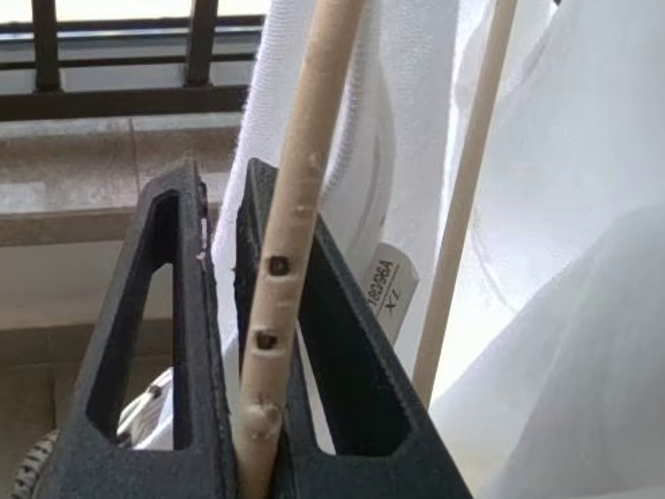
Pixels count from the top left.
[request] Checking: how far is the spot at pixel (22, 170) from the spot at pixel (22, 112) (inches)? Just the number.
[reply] 2.0
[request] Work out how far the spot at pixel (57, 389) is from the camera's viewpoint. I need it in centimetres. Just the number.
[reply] 95.4
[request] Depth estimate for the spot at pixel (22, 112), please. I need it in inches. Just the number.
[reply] 29.2
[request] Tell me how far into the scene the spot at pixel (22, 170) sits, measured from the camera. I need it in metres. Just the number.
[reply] 0.751
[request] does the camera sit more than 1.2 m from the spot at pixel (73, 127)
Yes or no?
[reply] no
